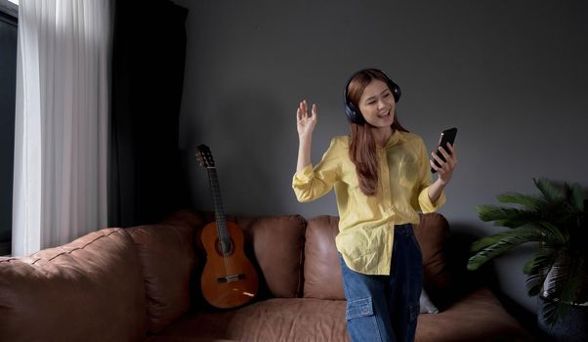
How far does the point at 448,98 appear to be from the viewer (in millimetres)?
2506

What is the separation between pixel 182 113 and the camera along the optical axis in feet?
9.23

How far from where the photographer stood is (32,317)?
1.21 metres

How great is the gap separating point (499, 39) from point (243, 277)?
6.47ft

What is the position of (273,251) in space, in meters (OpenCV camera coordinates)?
(-0.11, 0.44, 2.32)

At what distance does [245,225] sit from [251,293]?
415 millimetres

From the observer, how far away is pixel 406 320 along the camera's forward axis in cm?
125

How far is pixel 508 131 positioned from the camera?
2.46 meters

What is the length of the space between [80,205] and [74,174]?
0.51ft

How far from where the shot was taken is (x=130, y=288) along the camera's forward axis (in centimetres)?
169

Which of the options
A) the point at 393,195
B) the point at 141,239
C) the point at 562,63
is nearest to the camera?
the point at 393,195

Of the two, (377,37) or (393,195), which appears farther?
(377,37)

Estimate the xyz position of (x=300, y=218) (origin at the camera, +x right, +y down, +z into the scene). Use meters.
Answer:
(0.04, 0.28, 2.47)

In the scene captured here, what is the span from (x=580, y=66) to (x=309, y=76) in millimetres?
1539

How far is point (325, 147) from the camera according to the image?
2621 millimetres

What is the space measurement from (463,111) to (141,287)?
197 centimetres

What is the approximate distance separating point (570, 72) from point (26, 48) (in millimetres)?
2725

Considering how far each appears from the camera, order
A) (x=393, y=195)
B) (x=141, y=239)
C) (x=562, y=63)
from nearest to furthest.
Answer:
(x=393, y=195), (x=141, y=239), (x=562, y=63)

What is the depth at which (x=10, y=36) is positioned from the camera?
184cm

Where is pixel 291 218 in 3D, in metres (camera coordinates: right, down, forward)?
(-0.01, 0.27, 2.44)

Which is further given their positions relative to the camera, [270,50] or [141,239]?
[270,50]

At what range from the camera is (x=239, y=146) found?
273 cm
